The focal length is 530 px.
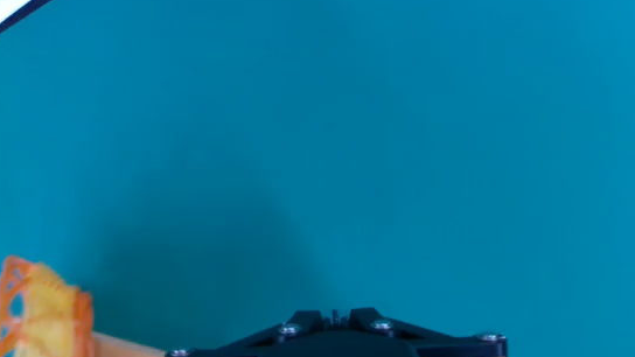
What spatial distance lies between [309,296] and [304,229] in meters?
0.052

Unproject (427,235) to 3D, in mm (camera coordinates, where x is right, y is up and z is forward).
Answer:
(83, -43, 393)

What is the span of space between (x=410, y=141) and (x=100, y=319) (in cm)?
27.1

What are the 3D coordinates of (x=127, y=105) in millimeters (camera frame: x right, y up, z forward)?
(-142, 55, 403)

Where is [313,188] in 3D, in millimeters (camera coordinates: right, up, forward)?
(-3, -7, 397)

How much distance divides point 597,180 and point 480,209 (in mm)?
88

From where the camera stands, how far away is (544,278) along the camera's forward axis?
0.388m

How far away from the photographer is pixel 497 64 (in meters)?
0.385

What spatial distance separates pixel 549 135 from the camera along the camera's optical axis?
1.261ft

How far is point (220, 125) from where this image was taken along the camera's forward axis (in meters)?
0.400

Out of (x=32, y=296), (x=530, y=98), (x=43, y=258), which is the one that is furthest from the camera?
(x=43, y=258)

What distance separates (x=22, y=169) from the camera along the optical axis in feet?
1.347

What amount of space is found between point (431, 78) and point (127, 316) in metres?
0.292

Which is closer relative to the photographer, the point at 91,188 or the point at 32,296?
the point at 32,296

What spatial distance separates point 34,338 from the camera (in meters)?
0.302

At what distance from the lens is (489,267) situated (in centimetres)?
39.1

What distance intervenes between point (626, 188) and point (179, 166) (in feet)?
1.094

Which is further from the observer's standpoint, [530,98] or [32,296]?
[530,98]

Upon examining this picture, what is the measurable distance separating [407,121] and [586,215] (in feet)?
0.491

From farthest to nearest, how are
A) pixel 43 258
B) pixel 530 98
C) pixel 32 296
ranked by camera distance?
pixel 43 258 > pixel 530 98 > pixel 32 296

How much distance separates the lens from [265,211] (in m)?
0.400

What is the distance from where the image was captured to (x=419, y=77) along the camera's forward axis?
0.389 m

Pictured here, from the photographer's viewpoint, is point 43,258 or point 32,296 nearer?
point 32,296
